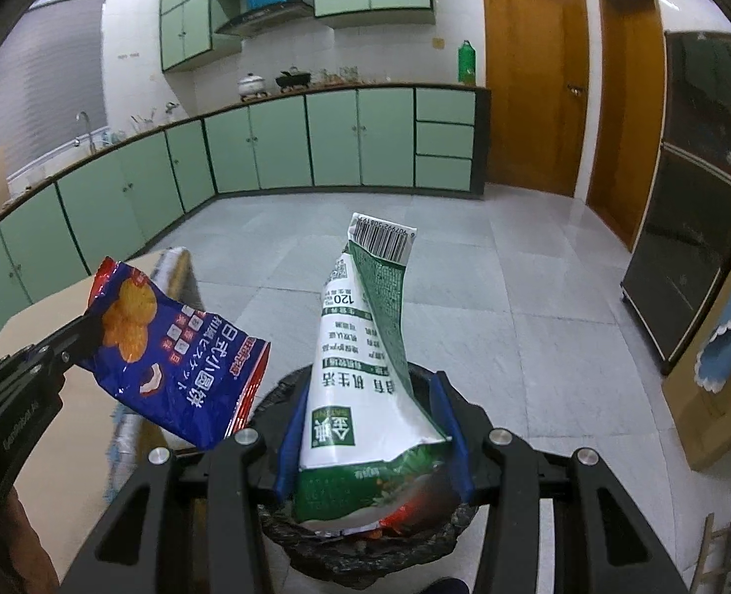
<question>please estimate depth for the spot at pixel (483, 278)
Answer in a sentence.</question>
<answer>The z-distance from the camera to the spot at pixel (483, 278) is 1.17 meters.</answer>
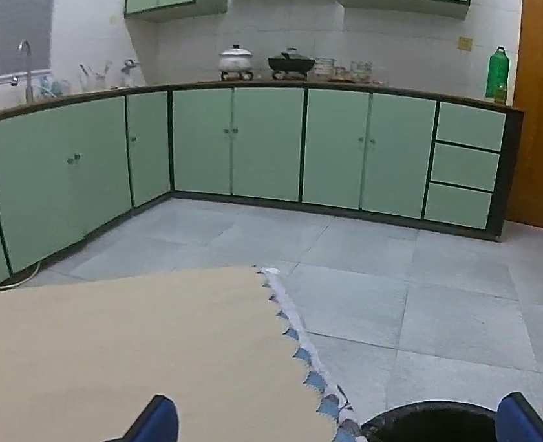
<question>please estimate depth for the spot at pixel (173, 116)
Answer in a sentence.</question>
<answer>The z-distance from the camera to the spot at pixel (173, 116) is 2.51 meters.</answer>
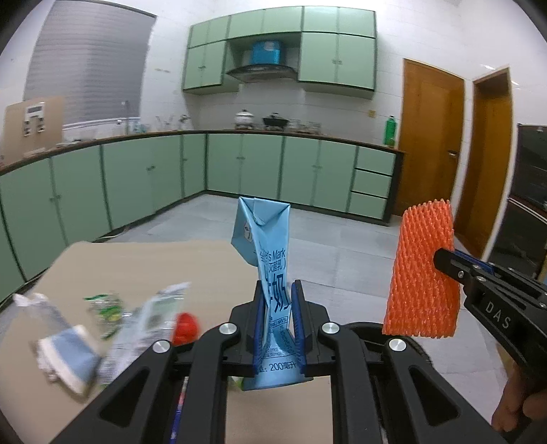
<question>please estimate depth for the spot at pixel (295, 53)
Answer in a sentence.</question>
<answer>The z-distance from the camera to the spot at pixel (295, 53) is 2.10 meters.</answer>
